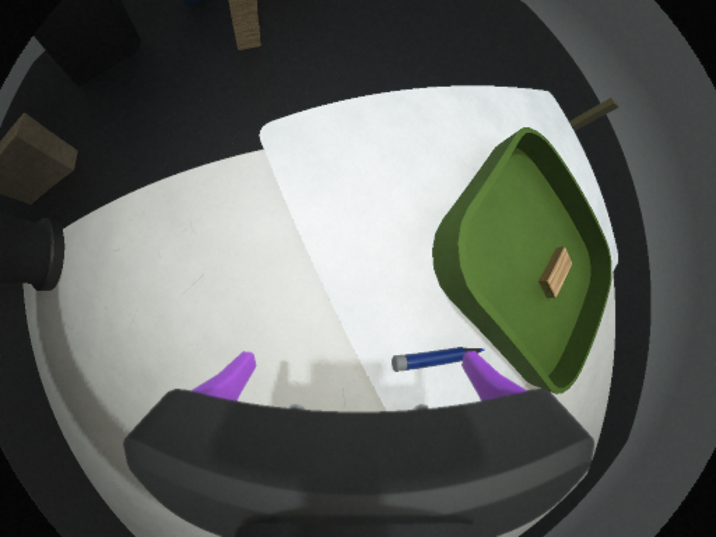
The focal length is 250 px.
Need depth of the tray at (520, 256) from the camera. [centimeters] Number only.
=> 24.6
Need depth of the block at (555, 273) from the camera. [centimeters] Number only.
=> 23.9
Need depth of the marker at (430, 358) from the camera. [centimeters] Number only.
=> 20.3
